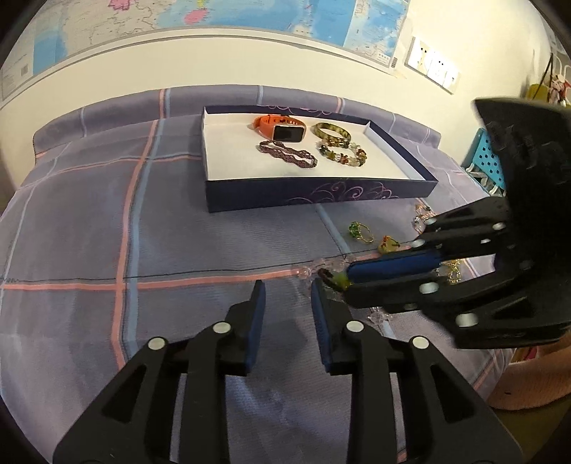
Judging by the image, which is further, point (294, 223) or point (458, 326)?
point (294, 223)

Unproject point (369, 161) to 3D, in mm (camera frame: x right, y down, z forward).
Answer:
(121, -102, 296)

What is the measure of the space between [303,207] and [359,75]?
0.378 metres

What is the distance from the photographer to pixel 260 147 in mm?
243

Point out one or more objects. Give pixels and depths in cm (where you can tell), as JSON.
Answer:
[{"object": "purple bracelet", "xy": [287, 157]}, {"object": "bangle", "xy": [332, 131]}, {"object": "blue basket", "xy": [482, 161]}, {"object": "yellow pendant", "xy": [389, 245], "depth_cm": 17.8}, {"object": "mixed bead bracelet", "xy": [343, 155]}, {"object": "orange watch", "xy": [280, 130], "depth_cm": 26.0}]

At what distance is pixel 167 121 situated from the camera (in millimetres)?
256

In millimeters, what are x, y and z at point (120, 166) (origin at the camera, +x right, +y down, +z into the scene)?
(-181, -70, 180)

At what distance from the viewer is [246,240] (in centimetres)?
16.1

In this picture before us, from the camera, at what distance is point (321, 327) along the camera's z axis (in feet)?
0.269

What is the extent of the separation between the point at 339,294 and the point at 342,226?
0.254ft

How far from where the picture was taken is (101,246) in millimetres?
123

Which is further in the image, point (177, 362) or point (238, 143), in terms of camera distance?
point (238, 143)

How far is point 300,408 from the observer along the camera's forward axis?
0.090 metres

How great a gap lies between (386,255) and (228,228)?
115 millimetres

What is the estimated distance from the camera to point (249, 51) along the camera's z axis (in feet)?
0.914

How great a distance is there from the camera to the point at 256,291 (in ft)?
0.344

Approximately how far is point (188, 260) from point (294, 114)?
277mm

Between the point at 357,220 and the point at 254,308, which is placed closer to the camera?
the point at 254,308
